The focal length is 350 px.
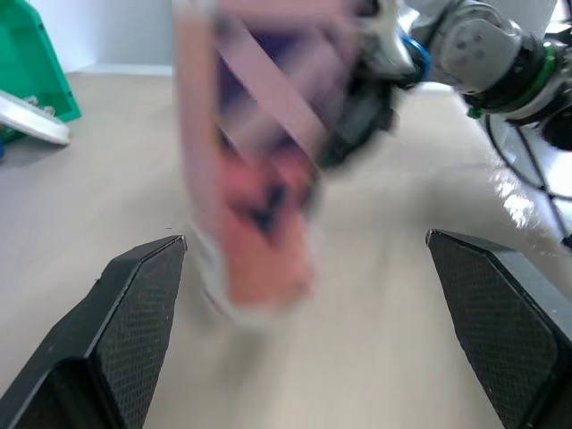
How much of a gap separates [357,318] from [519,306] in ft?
0.574

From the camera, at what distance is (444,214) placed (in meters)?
0.342

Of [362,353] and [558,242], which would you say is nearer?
[362,353]

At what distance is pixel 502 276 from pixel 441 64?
0.841 ft

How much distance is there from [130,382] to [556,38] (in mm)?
363

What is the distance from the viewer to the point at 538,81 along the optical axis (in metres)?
0.272

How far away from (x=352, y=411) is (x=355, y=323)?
0.058m

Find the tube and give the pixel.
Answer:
(254, 171)

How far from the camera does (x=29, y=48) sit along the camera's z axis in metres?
0.455

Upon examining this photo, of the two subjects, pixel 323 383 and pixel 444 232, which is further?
pixel 323 383

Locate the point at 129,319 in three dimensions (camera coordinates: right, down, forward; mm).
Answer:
(-30, 20, 67)

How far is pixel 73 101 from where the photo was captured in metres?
0.504

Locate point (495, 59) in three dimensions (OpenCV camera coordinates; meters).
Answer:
(0.159, -0.118, 0.264)

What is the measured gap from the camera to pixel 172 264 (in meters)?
0.093

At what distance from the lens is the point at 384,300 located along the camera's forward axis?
0.806 ft

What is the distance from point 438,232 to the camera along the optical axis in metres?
0.096

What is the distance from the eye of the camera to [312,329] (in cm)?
22.4

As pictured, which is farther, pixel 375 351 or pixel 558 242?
pixel 558 242
